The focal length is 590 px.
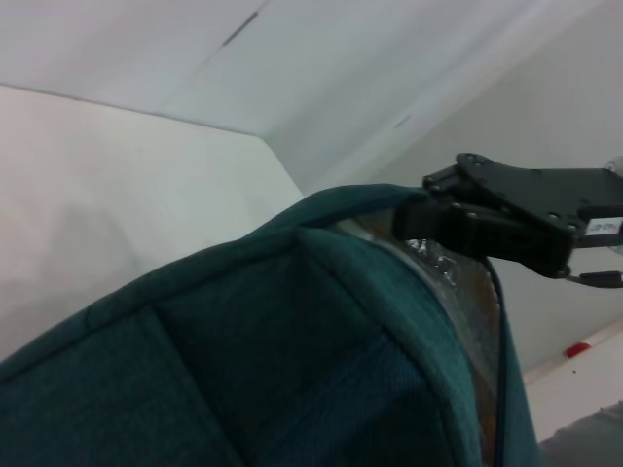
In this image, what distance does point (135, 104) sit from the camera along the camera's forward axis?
1.843 ft

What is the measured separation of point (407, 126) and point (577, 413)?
32.76 inches

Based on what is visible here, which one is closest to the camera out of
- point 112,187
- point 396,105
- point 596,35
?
point 112,187

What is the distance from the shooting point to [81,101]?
51.1 cm

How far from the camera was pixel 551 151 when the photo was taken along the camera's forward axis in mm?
1391

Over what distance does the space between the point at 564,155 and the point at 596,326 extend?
1.371ft

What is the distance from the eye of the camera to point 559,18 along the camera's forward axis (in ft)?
3.900

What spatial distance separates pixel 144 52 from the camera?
0.487 metres

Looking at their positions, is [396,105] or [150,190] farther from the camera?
[396,105]

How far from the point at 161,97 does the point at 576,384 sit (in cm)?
128.6

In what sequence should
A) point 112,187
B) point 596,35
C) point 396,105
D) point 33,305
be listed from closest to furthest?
point 33,305
point 112,187
point 396,105
point 596,35

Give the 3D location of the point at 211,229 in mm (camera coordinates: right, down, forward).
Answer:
(-89, -7, 566)

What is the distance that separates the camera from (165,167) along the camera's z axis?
0.567 meters

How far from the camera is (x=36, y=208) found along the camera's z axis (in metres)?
0.386

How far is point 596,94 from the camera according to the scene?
135.4 cm

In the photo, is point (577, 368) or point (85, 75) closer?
point (85, 75)

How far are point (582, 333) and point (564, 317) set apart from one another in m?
0.058

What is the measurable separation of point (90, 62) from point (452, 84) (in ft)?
2.734

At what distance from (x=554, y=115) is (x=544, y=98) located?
4.4cm

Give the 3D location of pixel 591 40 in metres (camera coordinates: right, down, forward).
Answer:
(0.638, -0.438, 1.335)

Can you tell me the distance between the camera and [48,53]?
426mm

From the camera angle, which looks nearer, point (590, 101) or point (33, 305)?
point (33, 305)

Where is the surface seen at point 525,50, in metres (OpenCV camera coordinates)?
(0.465, -0.395, 1.267)
